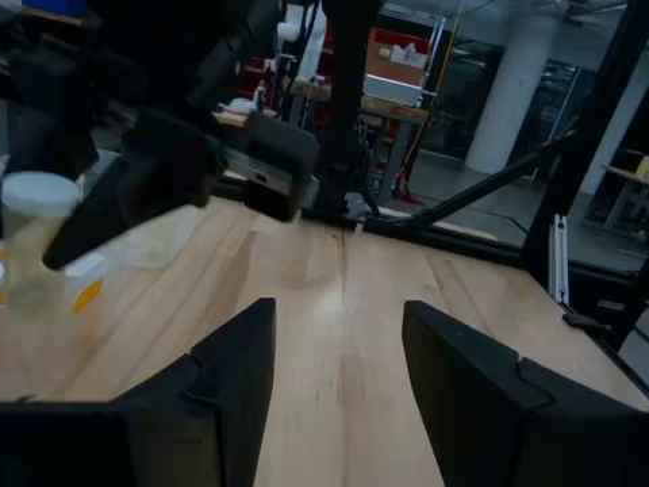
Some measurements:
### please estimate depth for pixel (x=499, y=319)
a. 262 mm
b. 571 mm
b. 571 mm

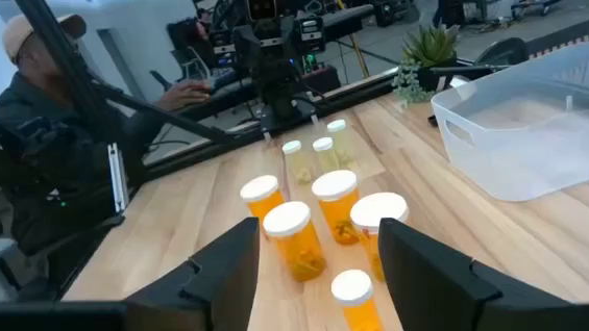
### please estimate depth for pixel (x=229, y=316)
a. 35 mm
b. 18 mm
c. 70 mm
c. 70 mm

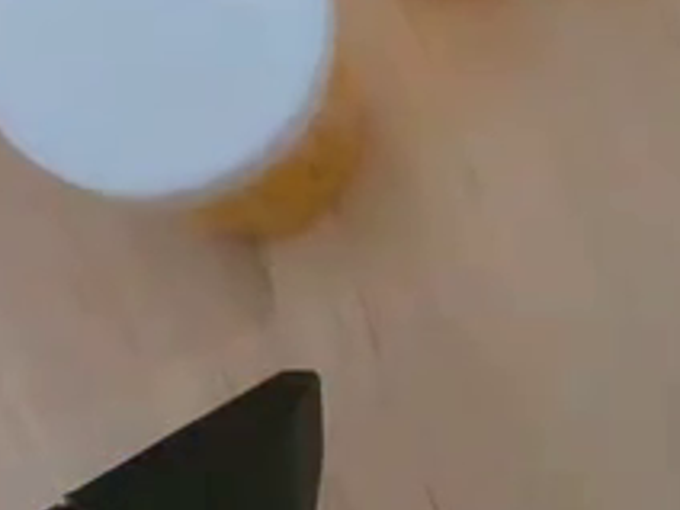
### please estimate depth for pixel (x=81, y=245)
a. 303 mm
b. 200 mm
b. 200 mm

